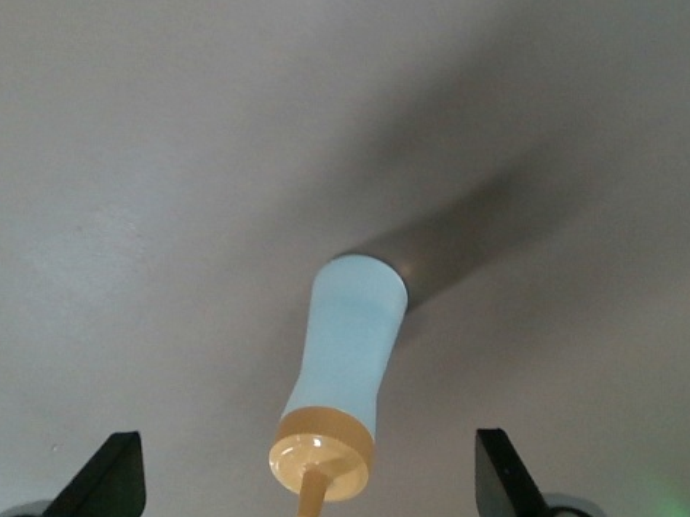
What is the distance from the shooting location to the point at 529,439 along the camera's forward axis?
0.48m

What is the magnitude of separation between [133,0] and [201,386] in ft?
1.07

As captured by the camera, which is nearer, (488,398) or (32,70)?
(32,70)

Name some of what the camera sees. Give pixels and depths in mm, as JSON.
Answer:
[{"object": "sauce bottle", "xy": [344, 383], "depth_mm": 325}]

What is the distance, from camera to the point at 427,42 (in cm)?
32.3

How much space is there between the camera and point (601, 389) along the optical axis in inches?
17.29

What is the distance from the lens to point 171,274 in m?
0.45

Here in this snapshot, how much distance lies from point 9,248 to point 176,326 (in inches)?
5.95

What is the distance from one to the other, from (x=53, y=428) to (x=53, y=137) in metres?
0.34

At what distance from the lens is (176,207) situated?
414 millimetres

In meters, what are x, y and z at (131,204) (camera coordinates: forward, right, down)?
(0.419, -0.159, -0.040)

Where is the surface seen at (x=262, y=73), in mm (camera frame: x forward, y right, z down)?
(349, -52, -116)

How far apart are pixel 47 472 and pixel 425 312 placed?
482 mm

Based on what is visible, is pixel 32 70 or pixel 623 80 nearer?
pixel 623 80

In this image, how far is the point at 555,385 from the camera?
44.4cm

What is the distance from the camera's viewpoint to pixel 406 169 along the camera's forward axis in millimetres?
368

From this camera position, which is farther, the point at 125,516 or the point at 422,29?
the point at 422,29

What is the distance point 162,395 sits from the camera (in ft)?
1.74
